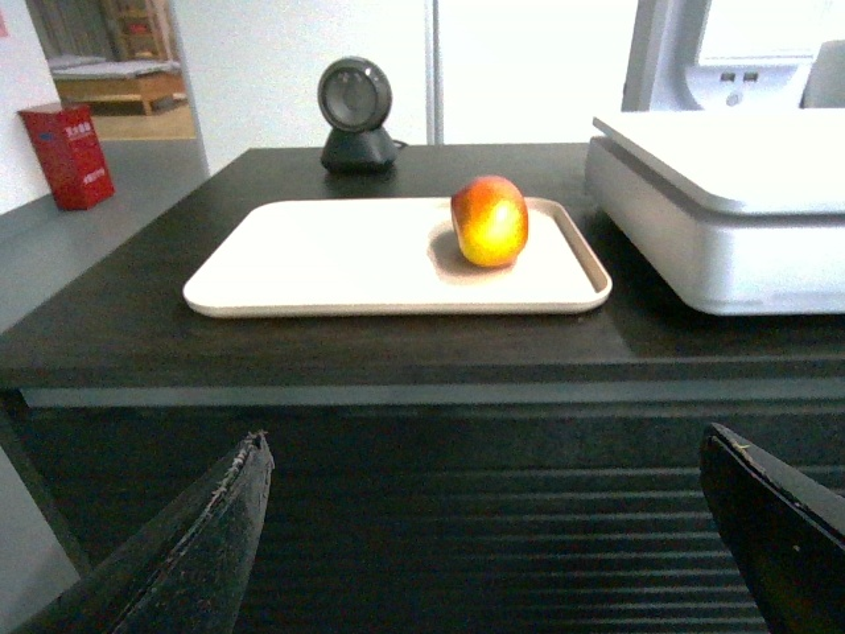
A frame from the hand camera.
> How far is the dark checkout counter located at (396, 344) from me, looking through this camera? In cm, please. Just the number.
33.5
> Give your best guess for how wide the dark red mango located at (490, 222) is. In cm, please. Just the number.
5.8
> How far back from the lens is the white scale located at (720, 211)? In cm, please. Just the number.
30.0
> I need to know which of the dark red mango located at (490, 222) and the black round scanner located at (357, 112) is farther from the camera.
black round scanner
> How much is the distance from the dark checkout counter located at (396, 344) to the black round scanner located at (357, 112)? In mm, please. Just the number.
440
